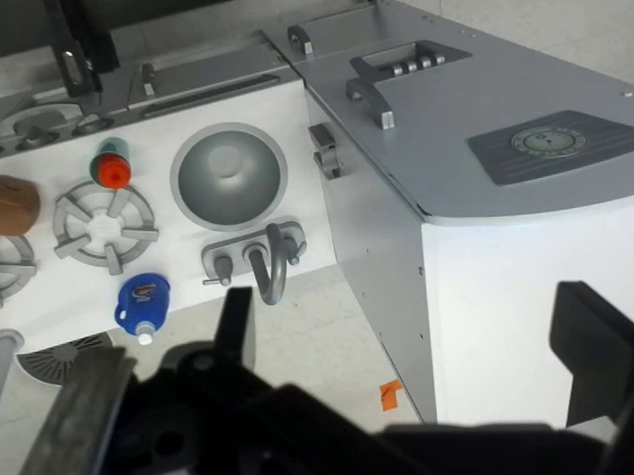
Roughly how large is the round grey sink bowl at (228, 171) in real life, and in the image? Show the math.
Physical size ≈ 15.9 cm
Edges: (171, 176), (286, 176)
Size in the image = 286 − 171 = 115 px
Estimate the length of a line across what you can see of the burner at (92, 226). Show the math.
Physical size ≈ 13.6 cm
Edges: (52, 220), (157, 236)
Size in the image = √((157 − 52)² + (236 − 220)²) = 106 px
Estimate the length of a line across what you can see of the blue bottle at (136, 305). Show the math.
Physical size ≈ 7.3 cm
Edges: (118, 301), (166, 313)
Size in the image = √((166 − 118)² + (313 − 301)²) = 49 px
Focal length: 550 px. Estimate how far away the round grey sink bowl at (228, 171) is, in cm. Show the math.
Depth = focal length × physical size ÷ size in the image = 550 × 15.9 ÷ 115 = 76.0 cm
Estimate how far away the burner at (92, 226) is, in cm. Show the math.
Depth = focal length × physical size ÷ size in the image = 550 × 13.6 ÷ 106 = 70.6 cm
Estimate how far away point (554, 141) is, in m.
0.474
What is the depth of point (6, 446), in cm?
150.3
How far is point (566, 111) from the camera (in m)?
0.517
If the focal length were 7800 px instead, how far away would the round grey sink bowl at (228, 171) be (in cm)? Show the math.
Depth = focal length × physical size ÷ size in the image = 7800 × 15.9 ÷ 115 = 1078.4 cm
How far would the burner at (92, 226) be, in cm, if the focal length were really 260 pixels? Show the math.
Depth = focal length × physical size ÷ size in the image = 260 × 13.6 ÷ 106 = 33.4 cm
